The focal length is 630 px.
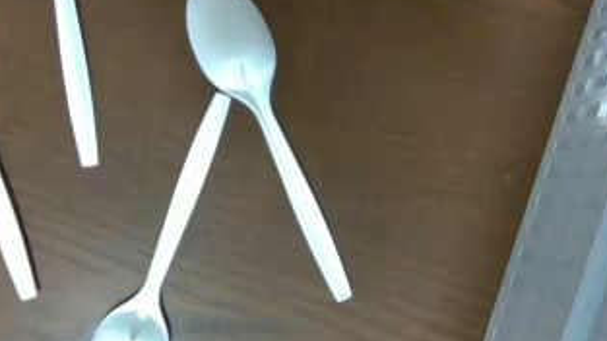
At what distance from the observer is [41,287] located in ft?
0.95

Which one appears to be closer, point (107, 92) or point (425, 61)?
point (107, 92)

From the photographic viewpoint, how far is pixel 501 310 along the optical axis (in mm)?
312

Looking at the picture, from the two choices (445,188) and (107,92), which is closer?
(107,92)

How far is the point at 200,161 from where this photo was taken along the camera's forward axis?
30.0cm

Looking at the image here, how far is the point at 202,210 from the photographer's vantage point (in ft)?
0.98

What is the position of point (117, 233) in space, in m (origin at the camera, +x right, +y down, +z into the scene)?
(-0.090, 0.030, 0.295)

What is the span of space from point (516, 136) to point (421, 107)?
0.161 ft

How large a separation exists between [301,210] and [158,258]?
0.07 meters

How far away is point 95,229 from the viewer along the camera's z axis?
0.29m

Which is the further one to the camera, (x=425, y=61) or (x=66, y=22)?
(x=425, y=61)

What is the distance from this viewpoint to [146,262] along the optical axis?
29.6 cm

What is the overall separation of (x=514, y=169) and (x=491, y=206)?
21 mm

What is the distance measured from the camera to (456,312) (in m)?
0.32

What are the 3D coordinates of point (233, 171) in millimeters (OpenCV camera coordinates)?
(-34, 1, 302)

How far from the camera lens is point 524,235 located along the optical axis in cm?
31.4

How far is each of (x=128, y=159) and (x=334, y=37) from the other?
0.11 m

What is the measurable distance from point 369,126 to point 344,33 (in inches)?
1.82

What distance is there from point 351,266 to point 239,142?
0.267ft

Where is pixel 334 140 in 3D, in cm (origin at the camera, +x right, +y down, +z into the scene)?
(1.4, -1.4, 30.9)

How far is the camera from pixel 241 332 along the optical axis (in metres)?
0.30
